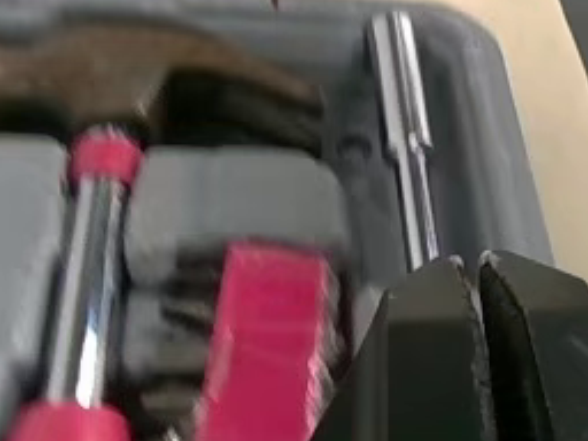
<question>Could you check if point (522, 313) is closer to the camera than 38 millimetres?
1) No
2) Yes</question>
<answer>1</answer>
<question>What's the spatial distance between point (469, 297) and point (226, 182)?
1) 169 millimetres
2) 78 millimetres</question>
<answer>2</answer>
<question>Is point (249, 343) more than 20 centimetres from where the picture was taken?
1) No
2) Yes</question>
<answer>1</answer>
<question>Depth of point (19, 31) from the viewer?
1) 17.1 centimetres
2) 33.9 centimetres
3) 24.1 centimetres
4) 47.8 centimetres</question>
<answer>1</answer>
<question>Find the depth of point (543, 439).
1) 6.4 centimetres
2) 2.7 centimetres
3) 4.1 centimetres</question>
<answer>1</answer>
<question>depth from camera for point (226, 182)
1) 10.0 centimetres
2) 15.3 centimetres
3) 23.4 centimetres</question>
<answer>2</answer>
